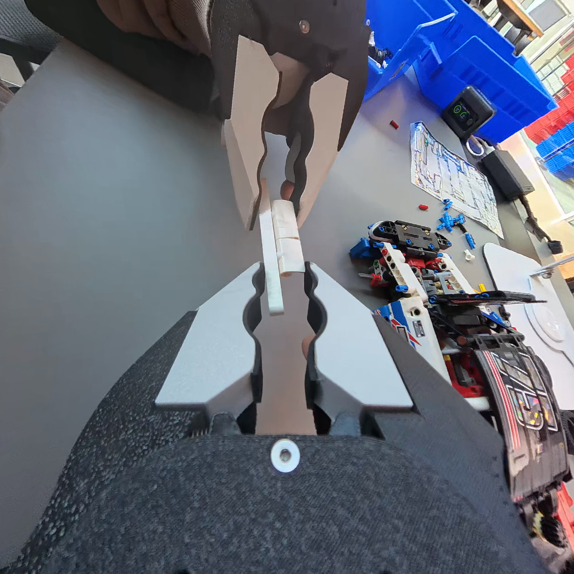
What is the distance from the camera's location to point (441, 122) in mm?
487

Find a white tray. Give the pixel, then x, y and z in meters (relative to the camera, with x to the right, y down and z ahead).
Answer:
[512, 270], at (0.337, -0.024, 0.361)

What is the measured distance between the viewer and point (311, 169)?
157 mm

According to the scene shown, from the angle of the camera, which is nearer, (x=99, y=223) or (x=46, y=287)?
(x=46, y=287)

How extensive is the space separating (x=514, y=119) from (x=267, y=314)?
2.416 ft

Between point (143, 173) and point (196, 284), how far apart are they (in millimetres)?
98

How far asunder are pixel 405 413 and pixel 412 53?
556mm

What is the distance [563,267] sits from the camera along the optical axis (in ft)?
6.193

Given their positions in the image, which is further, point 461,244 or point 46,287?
point 461,244

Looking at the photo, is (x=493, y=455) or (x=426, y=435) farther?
(x=493, y=455)

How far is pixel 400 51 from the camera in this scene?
298 millimetres

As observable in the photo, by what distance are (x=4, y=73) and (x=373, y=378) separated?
0.585 meters

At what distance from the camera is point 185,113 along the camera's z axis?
225mm

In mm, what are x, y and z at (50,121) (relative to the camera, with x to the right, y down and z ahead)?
(-168, -117, 171)

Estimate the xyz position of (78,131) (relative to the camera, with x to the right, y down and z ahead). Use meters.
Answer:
(-0.153, -0.114, 0.177)

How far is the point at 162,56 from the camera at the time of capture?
0.700 ft

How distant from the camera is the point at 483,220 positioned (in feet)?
1.274

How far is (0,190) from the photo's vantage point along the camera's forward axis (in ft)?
0.472

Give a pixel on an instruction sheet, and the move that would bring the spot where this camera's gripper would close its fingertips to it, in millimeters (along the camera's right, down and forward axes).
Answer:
[450, 177], offset (276, -171, 253)

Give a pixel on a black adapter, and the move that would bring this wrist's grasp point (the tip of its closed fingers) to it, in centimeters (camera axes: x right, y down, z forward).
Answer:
[506,174], offset (42.0, -20.1, 30.8)
